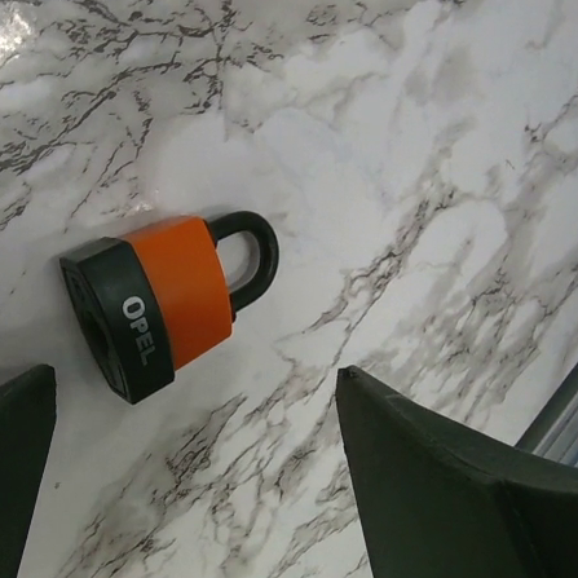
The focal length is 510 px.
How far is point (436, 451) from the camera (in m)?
0.083
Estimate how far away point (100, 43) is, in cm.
13.8
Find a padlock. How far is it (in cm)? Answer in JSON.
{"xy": [153, 300], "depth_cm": 13.9}
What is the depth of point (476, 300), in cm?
27.4
